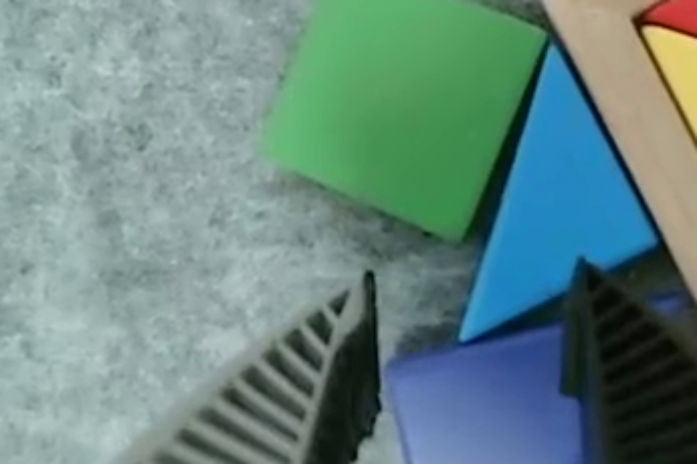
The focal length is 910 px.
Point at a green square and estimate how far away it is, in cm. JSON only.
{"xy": [403, 93], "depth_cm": 14.2}
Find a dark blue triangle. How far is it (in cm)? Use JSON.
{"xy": [487, 458], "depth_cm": 14.0}
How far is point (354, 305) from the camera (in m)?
0.12
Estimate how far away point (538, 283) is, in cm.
14.1
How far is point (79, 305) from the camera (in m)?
0.16
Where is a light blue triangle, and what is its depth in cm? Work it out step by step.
Pixel: (558, 190)
Opposite edges: (501, 191), (656, 238)
Span in pixels = √((656 − 501)² + (238 − 191)²) = 162 px
Actual span ≈ 2.5 cm
Depth = focal length × actual span / span in pixels = 910 × 2.5 / 162 = 14.0 cm
